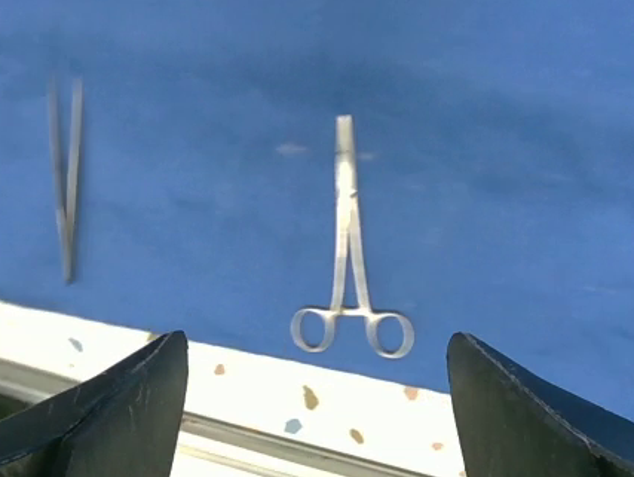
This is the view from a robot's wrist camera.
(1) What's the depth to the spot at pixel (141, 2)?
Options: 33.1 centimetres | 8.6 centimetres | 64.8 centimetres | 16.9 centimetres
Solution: 33.1 centimetres
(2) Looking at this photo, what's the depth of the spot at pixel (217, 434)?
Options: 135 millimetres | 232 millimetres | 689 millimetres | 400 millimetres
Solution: 400 millimetres
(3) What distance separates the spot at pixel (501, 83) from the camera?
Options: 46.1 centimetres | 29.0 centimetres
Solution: 29.0 centimetres
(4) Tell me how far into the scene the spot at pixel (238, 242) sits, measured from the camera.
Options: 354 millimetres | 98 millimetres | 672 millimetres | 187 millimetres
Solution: 354 millimetres
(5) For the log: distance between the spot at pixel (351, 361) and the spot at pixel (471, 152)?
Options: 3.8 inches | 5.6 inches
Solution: 5.6 inches
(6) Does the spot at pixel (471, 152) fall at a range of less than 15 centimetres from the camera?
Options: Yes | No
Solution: No
